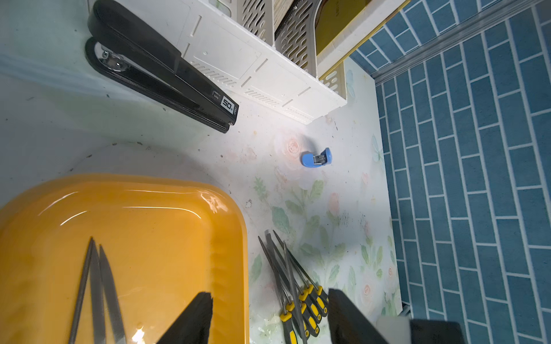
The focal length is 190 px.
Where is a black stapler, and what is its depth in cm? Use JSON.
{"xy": [161, 68], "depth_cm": 18.1}
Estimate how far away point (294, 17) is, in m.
0.320
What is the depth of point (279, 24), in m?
0.277
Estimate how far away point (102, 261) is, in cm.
17.3
